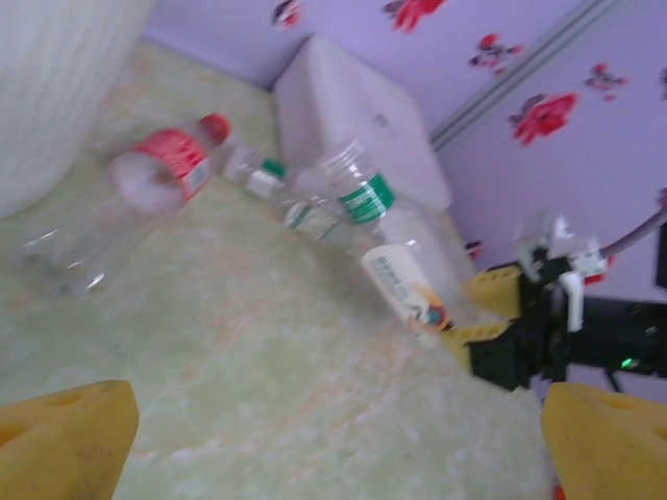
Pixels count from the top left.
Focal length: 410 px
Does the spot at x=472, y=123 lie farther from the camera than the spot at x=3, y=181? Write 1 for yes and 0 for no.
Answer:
1
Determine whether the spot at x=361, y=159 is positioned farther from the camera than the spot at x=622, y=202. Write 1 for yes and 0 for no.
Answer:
0
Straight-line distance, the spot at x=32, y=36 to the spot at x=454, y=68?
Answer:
about 27.2 inches
